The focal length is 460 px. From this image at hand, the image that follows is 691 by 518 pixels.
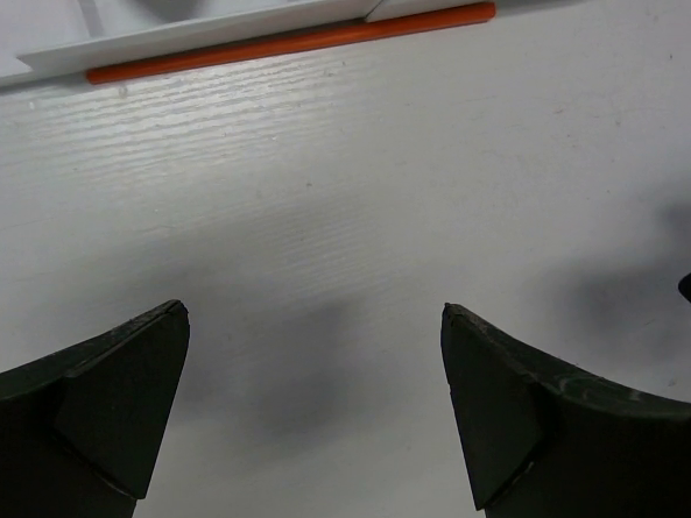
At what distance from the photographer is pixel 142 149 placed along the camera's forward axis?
0.196m

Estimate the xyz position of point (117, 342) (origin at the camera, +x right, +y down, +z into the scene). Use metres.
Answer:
(-0.052, 0.019, 0.102)

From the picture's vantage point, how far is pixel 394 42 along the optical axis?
0.217 meters

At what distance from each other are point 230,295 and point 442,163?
125 millimetres

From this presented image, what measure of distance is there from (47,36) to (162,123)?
0.052 m

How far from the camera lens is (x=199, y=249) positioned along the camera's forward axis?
0.211m

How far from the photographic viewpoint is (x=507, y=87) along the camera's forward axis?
9.35 inches

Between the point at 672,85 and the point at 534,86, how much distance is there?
0.299ft

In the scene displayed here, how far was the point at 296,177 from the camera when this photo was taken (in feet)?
0.711

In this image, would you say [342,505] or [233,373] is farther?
[342,505]

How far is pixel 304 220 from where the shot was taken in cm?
22.2

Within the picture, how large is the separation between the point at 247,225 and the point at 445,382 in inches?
5.59

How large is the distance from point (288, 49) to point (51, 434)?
0.179 metres

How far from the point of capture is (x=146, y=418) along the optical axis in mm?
115

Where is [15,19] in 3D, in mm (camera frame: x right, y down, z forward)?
(-127, -93, 171)

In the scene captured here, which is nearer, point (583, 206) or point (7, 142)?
point (7, 142)

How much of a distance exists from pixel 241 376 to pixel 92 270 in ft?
0.283

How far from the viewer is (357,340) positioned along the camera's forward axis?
242mm

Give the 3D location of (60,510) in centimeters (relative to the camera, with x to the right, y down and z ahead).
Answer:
(-5.1, 4.5, 8.0)

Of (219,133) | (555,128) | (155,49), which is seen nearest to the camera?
(155,49)

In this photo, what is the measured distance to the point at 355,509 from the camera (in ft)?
0.859

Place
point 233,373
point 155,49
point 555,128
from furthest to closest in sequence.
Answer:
point 555,128 → point 233,373 → point 155,49

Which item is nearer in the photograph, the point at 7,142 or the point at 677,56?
the point at 7,142
